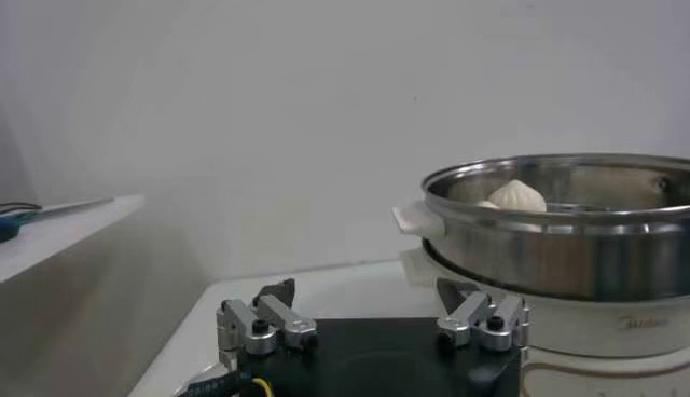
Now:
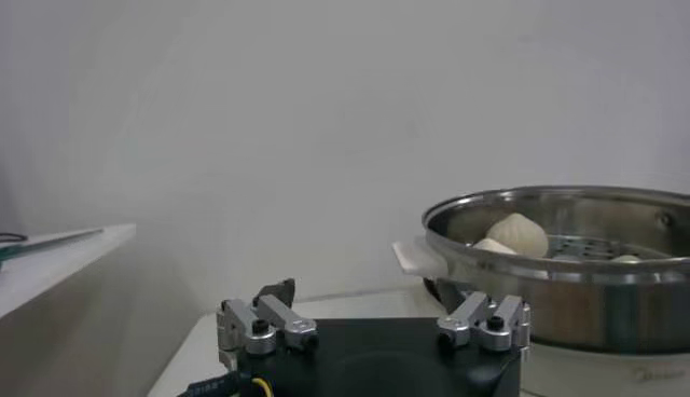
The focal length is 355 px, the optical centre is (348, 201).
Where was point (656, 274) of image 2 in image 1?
[646, 225]
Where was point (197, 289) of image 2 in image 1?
[203, 260]
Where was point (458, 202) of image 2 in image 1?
[459, 170]
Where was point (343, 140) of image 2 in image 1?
[345, 112]
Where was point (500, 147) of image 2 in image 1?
[502, 119]
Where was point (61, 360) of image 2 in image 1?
[75, 328]
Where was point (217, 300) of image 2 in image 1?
[222, 270]
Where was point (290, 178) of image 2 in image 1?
[293, 150]
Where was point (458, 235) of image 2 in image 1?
[458, 199]
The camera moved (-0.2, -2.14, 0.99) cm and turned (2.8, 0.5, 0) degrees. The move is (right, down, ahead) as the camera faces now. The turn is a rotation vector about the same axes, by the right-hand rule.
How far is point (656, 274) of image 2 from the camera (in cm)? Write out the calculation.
Same point in image 1: (646, 225)
Lens distortion: small
With the camera's turn undone = (646, 225) rotated by (-2.8, -0.5, 0) degrees = (642, 242)
Disparity in y = 242 - 274 = -32 px
Pixels from centre = 242 - 201 = 41 px
Depth = (focal length * move down - pixels from centre * move ahead) / disparity = (355 * (-2.14) - 41 * 0.99) / (-32) = (-759.7 - 40.59) / (-32) = -800.29 / (-32) = 25.0 cm
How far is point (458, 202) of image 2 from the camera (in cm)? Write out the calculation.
Same point in image 1: (459, 170)
Lens distortion: small
With the camera's turn undone = (459, 170) rotated by (-2.8, -0.5, 0) degrees = (455, 187)
Disparity in y = 187 - 202 = -15 px
Pixels from centre = 187 - 201 = -14 px
Depth = (focal length * move down - pixels from centre * move ahead) / disparity = (355 * (-2.14) - (-14) * 0.99) / (-15) = (-759.7 - (-13.86)) / (-15) = -745.84 / (-15) = 49.7 cm
